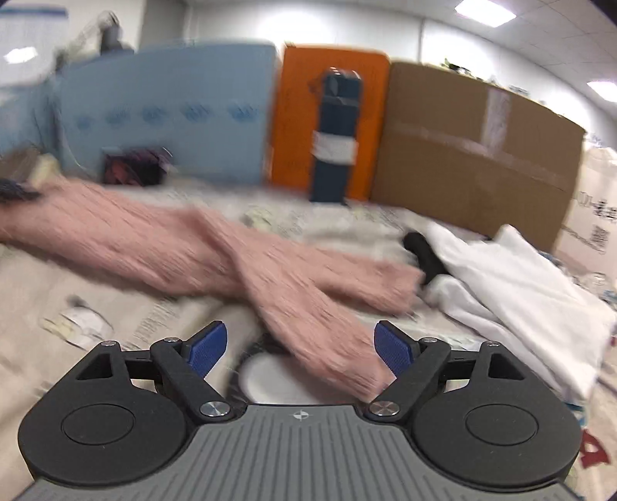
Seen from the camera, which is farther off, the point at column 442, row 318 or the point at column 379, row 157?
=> the point at column 379, row 157
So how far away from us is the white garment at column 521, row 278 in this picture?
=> ~250 mm
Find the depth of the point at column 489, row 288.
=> ~226 mm
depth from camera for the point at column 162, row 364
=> ~73 mm
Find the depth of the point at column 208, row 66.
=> ~409 mm
